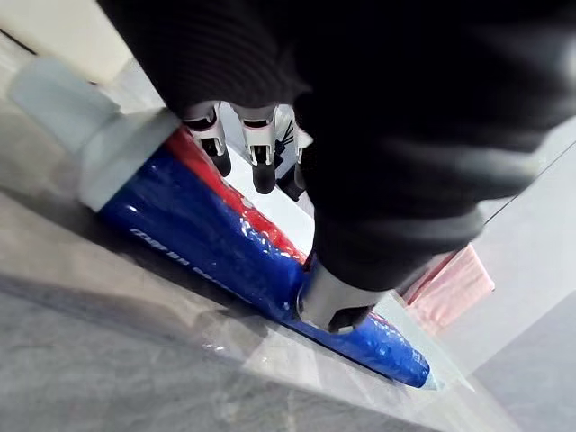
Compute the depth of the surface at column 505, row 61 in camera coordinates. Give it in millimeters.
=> Around 37 mm.
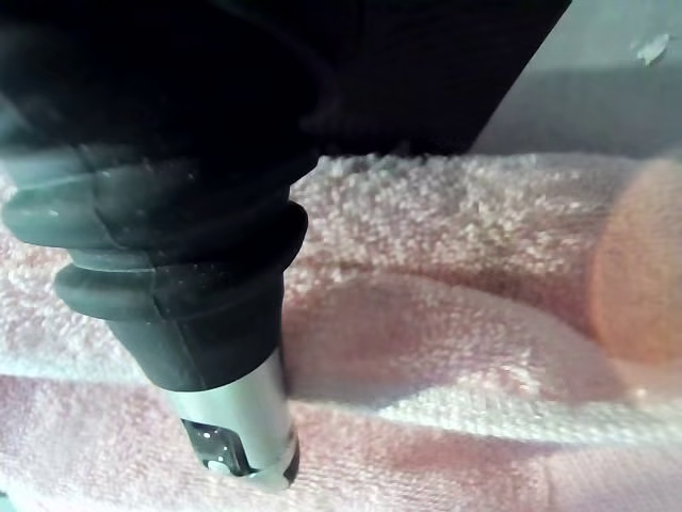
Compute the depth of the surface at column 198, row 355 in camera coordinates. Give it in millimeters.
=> Around 63 mm.
